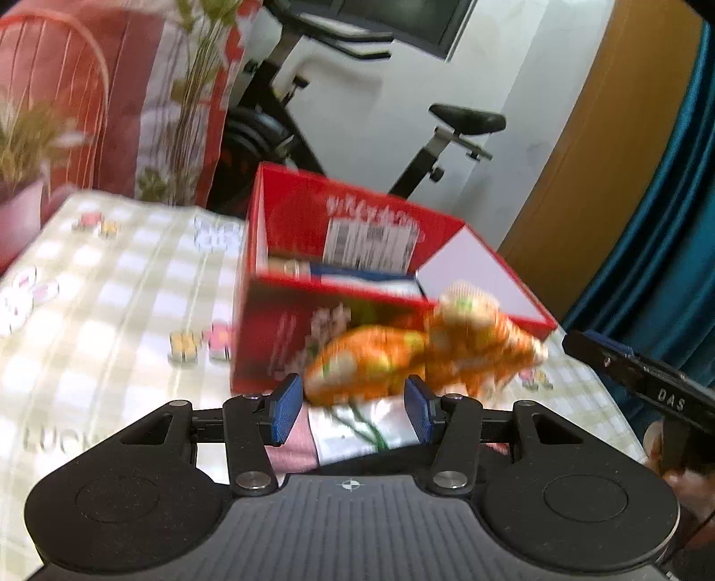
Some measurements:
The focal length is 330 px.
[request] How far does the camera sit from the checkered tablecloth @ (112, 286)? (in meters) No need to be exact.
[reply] 0.30
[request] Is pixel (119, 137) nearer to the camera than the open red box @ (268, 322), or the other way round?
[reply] open red box @ (268, 322)
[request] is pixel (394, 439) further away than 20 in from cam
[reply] No
